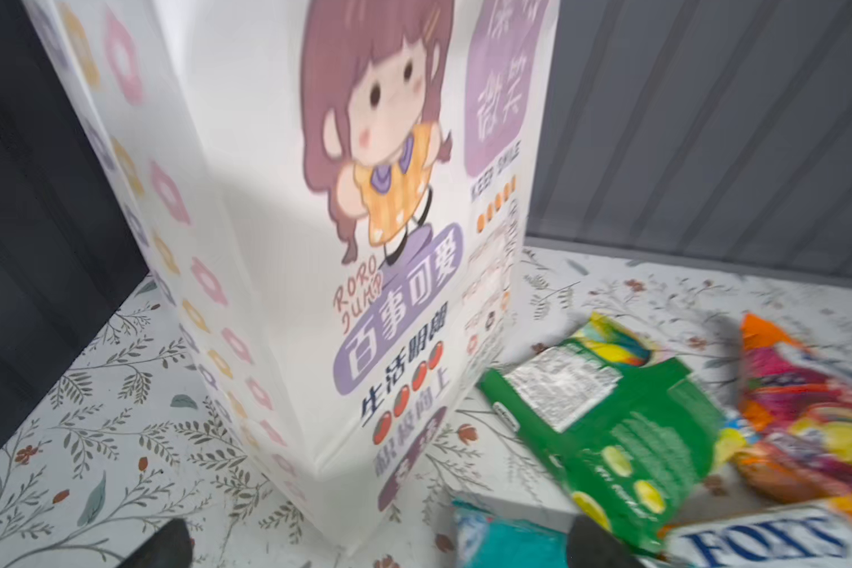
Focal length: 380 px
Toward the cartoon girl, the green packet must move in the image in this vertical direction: up.
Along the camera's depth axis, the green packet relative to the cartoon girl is farther.
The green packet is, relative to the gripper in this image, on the right.
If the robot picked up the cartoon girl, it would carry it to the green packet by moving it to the right in the frame.
